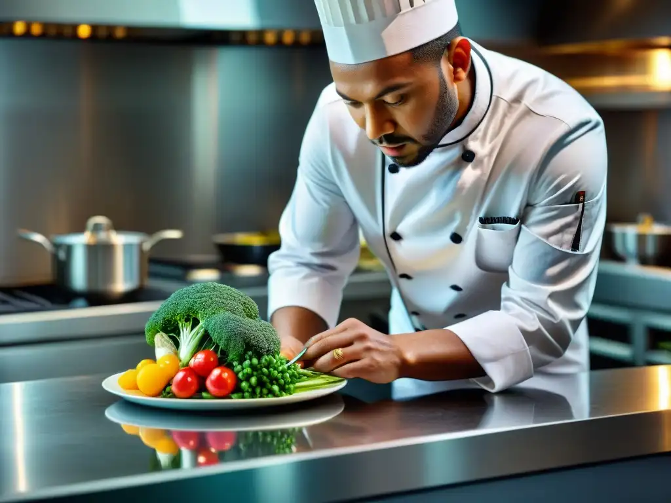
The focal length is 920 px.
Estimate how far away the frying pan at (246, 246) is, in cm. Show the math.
Opposite edges: (213, 243), (280, 240)
Real size ≈ 26.0 cm
Size in the image = √((280 − 213)² + (243 − 240)²) = 67 px
Depth = focal length × real size ÷ size in the image = 920 × 26.0 ÷ 67 = 357.0 cm
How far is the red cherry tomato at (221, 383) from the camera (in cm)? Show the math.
Opposite edges: (205, 382), (237, 382)
Real size ≈ 4.7 cm
Size in the image = 237 − 205 = 32 px
Depth = focal length × real size ÷ size in the image = 920 × 4.7 ÷ 32 = 135.1 cm
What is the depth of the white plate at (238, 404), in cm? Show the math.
Opposite edges: (102, 384), (338, 390)
Real size ≈ 34.4 cm
Size in the image = √((338 − 102)² + (390 − 384)²) = 236 px
Depth = focal length × real size ÷ size in the image = 920 × 34.4 ÷ 236 = 134.1 cm
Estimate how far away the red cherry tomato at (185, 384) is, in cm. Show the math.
Opposite edges: (186, 366), (186, 398)
Real size ≈ 4.7 cm
Size in the image = 398 − 366 = 32 px
Depth = focal length × real size ÷ size in the image = 920 × 4.7 ÷ 32 = 135.1 cm
